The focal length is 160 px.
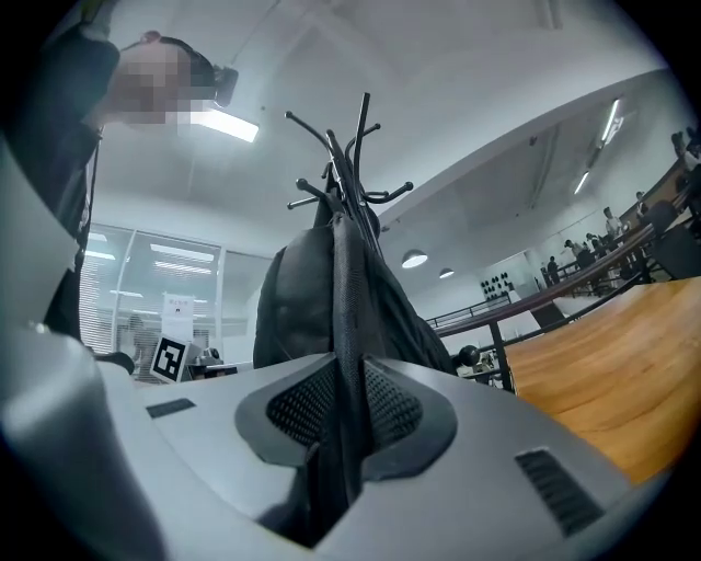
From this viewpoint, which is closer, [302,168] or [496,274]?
[302,168]

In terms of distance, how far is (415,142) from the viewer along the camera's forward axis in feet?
4.736

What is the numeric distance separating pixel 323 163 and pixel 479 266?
6.655m

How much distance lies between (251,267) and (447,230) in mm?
4843

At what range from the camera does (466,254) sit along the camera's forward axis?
17.154 feet

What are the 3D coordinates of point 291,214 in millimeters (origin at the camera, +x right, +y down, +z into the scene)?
(-1004, -1032, 2632)

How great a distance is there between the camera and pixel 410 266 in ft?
10.739

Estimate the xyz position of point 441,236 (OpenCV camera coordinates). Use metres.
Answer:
(2.661, -1.144, 4.453)

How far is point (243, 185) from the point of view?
1965 mm

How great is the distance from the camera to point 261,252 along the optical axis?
2.141 m

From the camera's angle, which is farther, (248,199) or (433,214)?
(433,214)

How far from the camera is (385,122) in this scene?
1735 mm

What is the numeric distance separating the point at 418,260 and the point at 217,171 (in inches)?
141.72

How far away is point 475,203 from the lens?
11.526ft

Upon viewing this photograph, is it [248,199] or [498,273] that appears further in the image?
[498,273]

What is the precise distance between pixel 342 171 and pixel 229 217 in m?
2.358

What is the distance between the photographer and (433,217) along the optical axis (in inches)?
151.41

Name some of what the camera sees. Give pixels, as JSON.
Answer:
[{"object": "bag", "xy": [295, 295]}]
